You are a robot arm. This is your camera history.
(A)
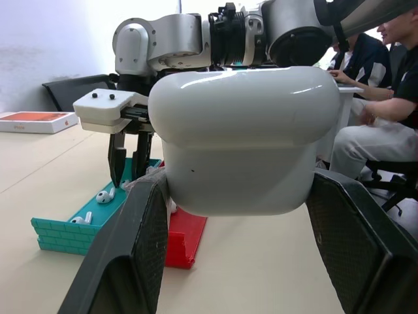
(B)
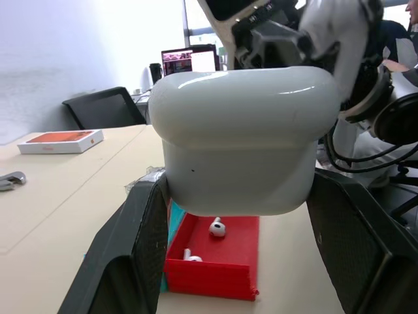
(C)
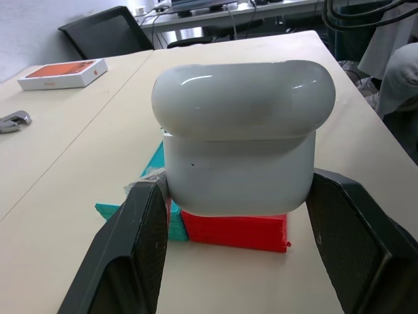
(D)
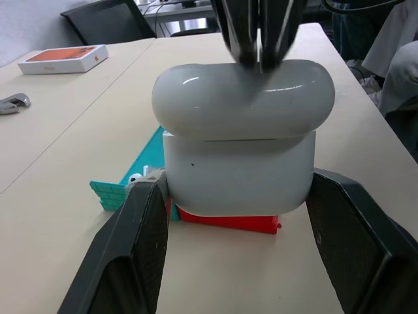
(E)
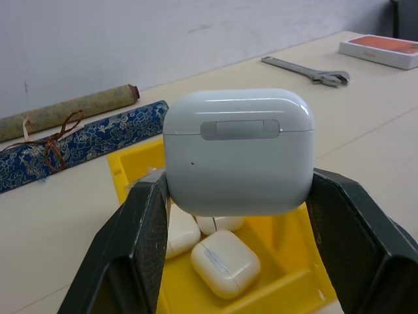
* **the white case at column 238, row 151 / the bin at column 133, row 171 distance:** 8.3 inches
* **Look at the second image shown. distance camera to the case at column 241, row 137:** 2.9 inches
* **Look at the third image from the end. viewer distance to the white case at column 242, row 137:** 3.0 inches
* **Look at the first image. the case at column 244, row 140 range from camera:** 2.9 inches
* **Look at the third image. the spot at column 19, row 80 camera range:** 25.3 inches
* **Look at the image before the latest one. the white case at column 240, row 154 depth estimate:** 3.2 inches
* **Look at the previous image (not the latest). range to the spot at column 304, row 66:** 2.8 inches
